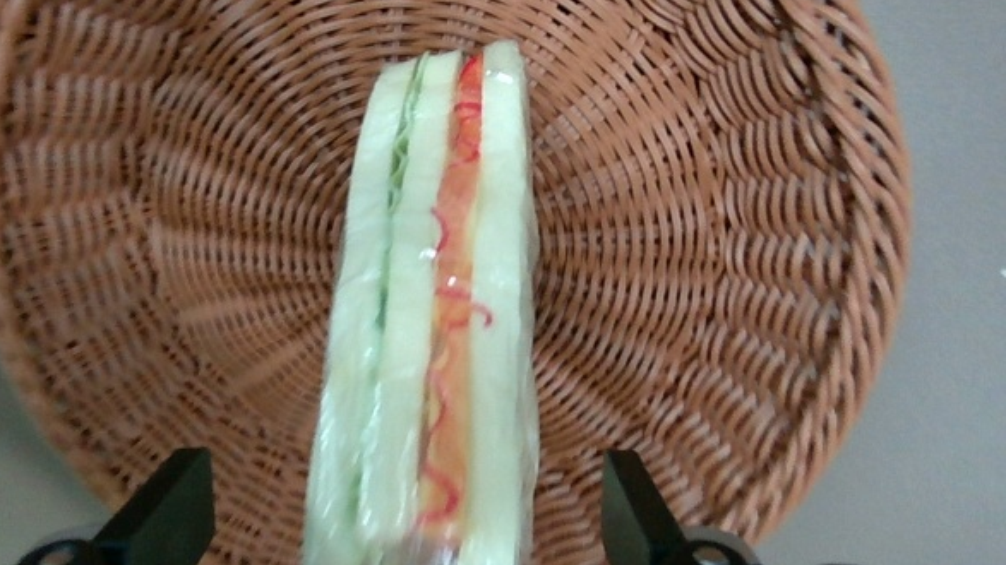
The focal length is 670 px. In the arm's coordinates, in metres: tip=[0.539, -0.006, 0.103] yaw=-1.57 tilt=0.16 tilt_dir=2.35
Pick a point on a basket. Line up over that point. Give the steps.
Basket: at (204, 2)
Going straight down, the gripper lands at: (413, 459)
Error right in the image ≈ -0.085 m
Error up in the image ≈ 0.115 m
Image right, in the arm's axes = (cos(yaw), sin(yaw)) = (cos(-1.57), sin(-1.57)) = (0.001, -1.000)
Image up, in the arm's axes = (-sin(yaw), cos(yaw)) = (1.000, 0.001)
Move = error right × image right + error up × image up = -0.085 × (0.001, -1.000) + 0.115 × (1.000, 0.001) = (0.115, 0.085) m
Target = tip + move = (0.539, -0.006) + (0.115, 0.085) = (0.654, 0.079) m
Distance to move = √(0.115² + 0.085²) = 0.143 m
Lined up already (within 0.02 m)? 0.143 ≥ 0.02, so no
